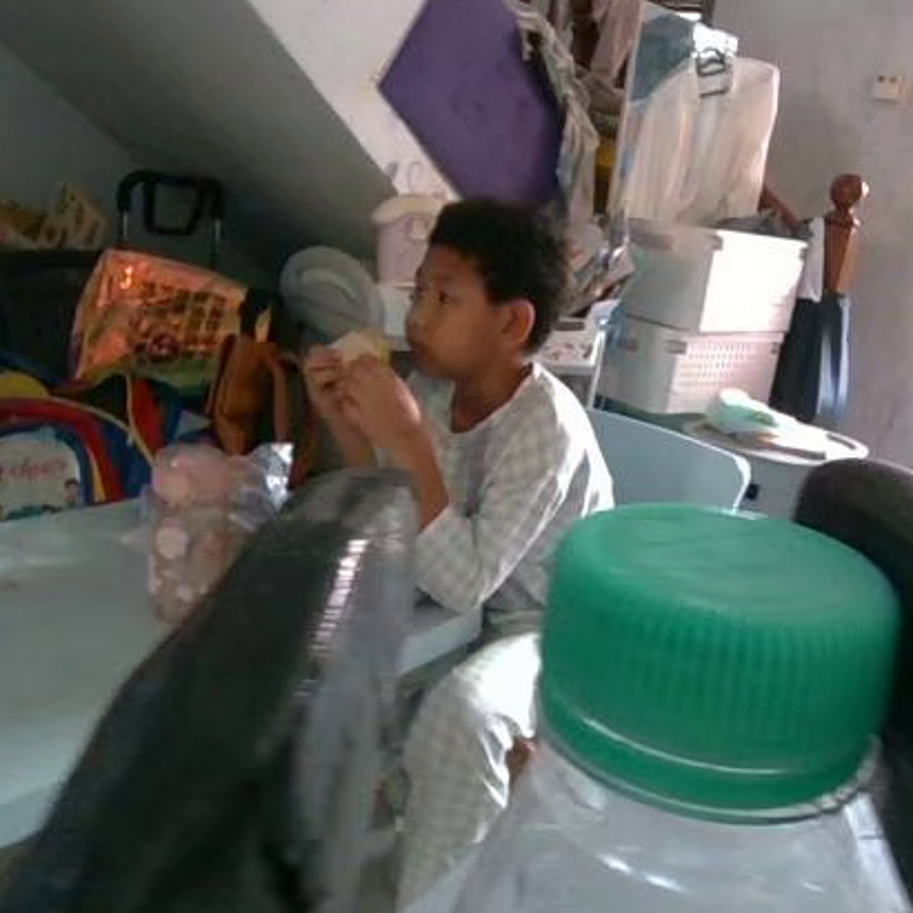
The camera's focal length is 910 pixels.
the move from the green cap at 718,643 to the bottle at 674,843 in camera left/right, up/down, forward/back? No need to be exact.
left: 0 centimetres / down: 2 centimetres / forward: 1 centimetre
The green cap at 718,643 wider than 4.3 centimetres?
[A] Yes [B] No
[B]
